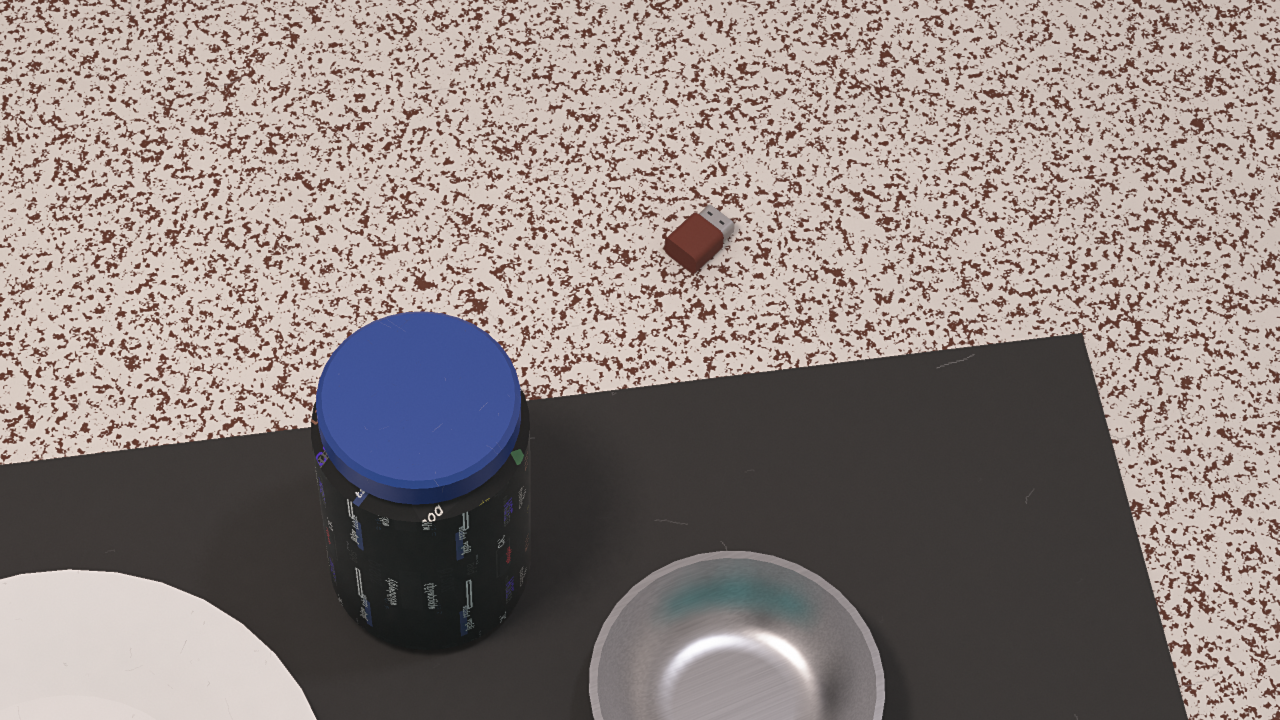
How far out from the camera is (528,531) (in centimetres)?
104.3

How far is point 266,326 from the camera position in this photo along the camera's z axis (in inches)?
44.63

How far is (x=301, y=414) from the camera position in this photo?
3.655 feet

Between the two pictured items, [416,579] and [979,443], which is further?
[979,443]

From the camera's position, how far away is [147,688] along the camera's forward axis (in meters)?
1.045

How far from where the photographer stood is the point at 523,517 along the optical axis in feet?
3.349

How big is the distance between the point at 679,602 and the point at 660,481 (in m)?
0.060

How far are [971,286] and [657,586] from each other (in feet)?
0.641

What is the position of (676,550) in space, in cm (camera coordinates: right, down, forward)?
(1.4, 7.2, 108.8)

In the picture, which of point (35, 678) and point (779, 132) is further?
point (779, 132)

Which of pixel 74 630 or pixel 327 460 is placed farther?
pixel 74 630

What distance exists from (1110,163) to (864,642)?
0.844 ft

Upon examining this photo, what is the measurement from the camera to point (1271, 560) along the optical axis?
1094 mm

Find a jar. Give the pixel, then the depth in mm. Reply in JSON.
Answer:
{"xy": [424, 479], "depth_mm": 956}

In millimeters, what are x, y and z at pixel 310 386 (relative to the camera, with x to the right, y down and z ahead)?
(-128, 10, 1120)

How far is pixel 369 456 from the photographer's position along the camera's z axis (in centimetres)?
95.9

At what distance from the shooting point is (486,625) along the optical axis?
105.6cm

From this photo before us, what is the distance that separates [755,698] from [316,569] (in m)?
0.171
